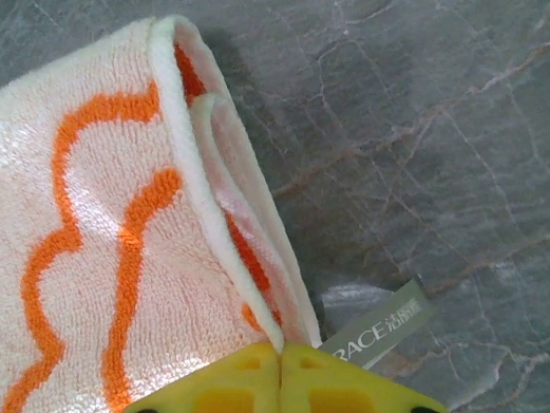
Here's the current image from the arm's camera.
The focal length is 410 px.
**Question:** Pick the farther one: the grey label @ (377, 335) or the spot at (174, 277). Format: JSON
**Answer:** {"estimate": "grey label @ (377, 335)"}

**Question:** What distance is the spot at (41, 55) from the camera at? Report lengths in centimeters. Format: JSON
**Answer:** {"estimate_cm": 13.0}

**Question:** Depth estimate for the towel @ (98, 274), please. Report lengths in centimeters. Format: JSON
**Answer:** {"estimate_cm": 11.3}

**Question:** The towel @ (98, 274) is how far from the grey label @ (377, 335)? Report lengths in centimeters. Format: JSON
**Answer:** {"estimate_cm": 8.4}

